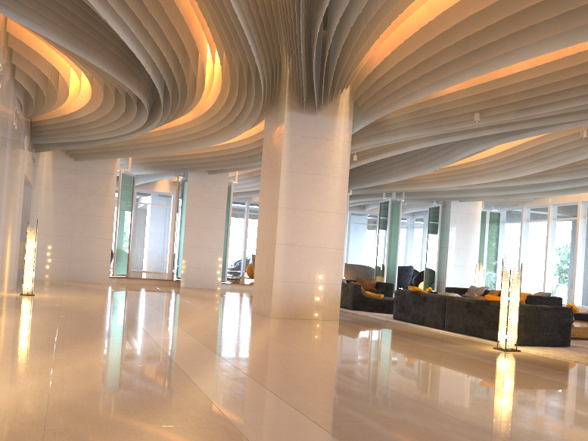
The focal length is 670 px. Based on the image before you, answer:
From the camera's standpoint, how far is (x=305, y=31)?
8327 mm

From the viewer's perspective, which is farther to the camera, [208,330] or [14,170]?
[14,170]

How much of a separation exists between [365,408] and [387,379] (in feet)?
4.23

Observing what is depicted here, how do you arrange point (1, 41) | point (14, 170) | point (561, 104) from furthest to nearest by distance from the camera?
point (14, 170) → point (561, 104) → point (1, 41)

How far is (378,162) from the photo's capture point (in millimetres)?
18740

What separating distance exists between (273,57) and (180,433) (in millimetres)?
7073

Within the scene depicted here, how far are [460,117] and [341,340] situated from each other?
16.8ft

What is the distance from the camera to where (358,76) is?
440 inches

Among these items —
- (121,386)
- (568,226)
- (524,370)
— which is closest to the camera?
(121,386)

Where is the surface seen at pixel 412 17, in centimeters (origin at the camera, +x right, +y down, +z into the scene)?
(150, -256, 861)

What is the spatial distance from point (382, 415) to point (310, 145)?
7.79 metres

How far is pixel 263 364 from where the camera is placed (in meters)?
6.07

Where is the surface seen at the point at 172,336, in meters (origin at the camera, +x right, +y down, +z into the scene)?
(-1.41, 1.35, 7.75)

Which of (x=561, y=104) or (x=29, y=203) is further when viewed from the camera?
(x=29, y=203)

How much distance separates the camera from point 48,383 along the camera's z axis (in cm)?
456

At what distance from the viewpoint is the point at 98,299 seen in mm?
12737

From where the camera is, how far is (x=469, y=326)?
10199 mm

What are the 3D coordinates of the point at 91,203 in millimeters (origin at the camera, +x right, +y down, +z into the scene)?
(-5961, -506, 19886)

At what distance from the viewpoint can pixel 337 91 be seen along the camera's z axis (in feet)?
37.7

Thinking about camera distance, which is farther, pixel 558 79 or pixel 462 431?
pixel 558 79

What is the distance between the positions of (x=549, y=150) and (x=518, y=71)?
5.46 metres

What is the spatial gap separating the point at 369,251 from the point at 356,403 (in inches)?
1040

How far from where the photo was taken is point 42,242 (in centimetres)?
1940
